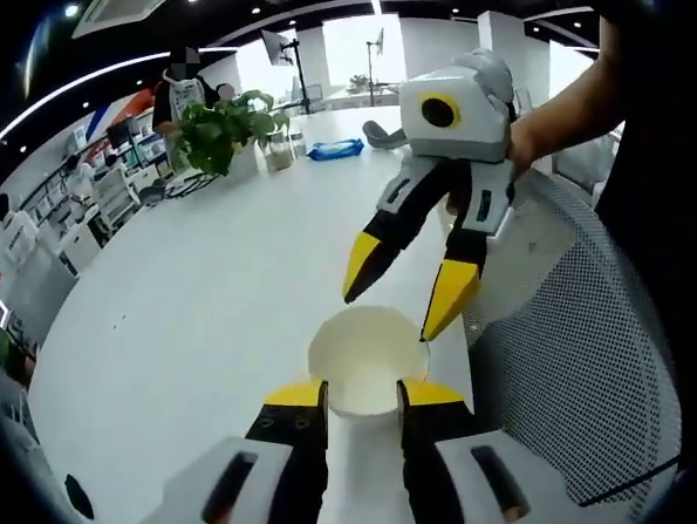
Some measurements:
### which is nearer, the white table at (202, 300) or the potted plant at (225, 130)
Answer in a sentence.
The white table is closer to the camera.

### What's the 3D distance the white paper cup at (368, 361) to the white table at (202, 300)? Report lengths in mm. A rough figure will do. Answer in a sentence.
That's roughly 333 millimeters.

### Next: the spot at (252, 253) or the spot at (535, 365), which is closer to the camera? Tell me briefly.
Should be the spot at (535, 365).

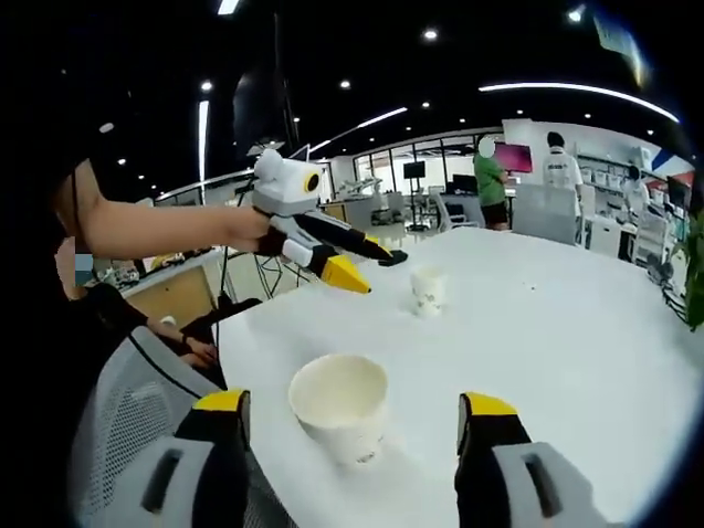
### which is nearer, the spot at (466, 229) or the bench at (550, 330)
Answer in a sentence.
The bench at (550, 330) is closer to the camera.

### What's the 3D distance the spot at (451, 151) to the spot at (317, 151)? Report lengths in mm. A rough figure will do. Answer in a sentence.
That's roughly 3391 millimeters.

### Next: the paper cup at (339, 403) or the spot at (317, 151), which is closer to the camera? Tell me briefly.
Should be the paper cup at (339, 403).

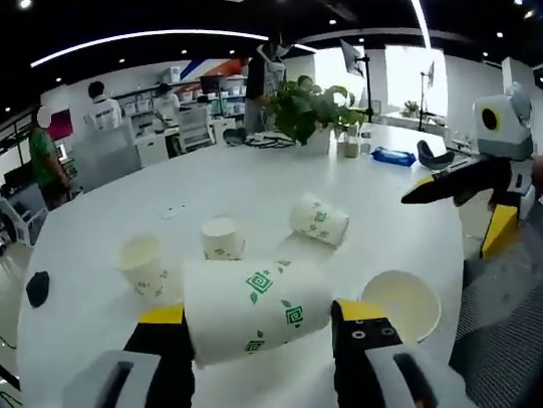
### which is nearer, the upside-down cup at (221, 237) or the white table at (235, 180)
Answer in a sentence.
The upside-down cup is closer to the camera.

### What's the 3D distance the upside-down cup at (221, 237) to the paper cup at (253, 308)? Report lengths in mm. A rough figure will do. Answer in a sentence.
That's roughly 161 millimeters.

### Next: the spot at (338, 272) or the paper cup at (253, 308), which is closer to the camera? Tell me briefly.
Should be the paper cup at (253, 308).

